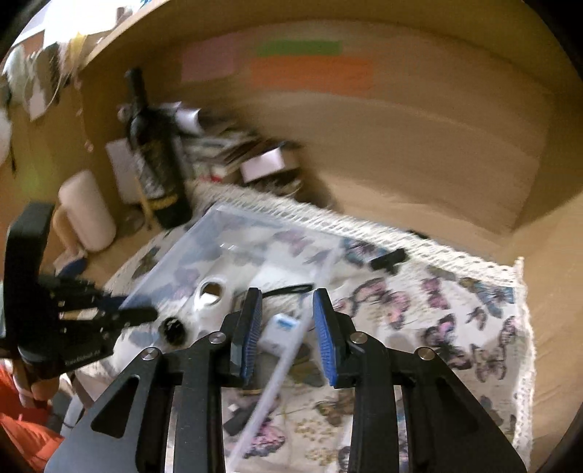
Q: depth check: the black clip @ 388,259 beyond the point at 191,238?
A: Yes.
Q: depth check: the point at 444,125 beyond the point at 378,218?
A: No.
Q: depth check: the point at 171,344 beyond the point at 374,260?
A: No.
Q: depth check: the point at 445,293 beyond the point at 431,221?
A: No.
